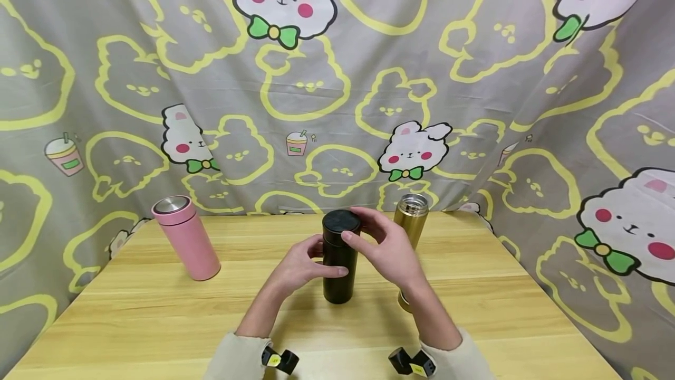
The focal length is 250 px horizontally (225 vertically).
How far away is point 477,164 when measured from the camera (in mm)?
679

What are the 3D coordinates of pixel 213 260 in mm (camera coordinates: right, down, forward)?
(-279, 174, 549)

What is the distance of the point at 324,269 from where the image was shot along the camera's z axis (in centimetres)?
41.1

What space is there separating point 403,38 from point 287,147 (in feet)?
1.24

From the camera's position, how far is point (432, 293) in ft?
1.04

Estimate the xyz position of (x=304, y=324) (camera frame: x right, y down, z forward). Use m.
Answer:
(-0.064, 0.287, 0.474)

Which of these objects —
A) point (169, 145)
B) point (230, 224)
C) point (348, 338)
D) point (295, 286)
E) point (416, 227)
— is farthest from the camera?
point (230, 224)

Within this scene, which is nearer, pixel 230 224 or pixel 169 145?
pixel 169 145

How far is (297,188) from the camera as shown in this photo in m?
0.72

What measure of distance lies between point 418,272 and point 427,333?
0.09 m

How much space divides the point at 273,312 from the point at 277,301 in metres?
0.02

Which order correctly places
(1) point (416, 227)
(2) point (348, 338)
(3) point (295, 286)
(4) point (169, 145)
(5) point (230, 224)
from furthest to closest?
(5) point (230, 224)
(4) point (169, 145)
(1) point (416, 227)
(2) point (348, 338)
(3) point (295, 286)

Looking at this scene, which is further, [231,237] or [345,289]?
[231,237]

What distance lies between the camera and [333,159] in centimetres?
67.2

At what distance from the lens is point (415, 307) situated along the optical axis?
32.0 cm

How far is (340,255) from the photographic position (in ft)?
1.40

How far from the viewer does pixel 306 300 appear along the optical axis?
1.680ft

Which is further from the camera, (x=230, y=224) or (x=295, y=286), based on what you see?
(x=230, y=224)

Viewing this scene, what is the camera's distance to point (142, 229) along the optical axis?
2.230ft

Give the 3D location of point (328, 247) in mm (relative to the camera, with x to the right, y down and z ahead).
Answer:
(-15, 110, 426)

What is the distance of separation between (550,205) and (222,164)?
0.76m

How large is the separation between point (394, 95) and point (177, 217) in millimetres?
544

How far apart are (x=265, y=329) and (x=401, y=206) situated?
1.094 feet
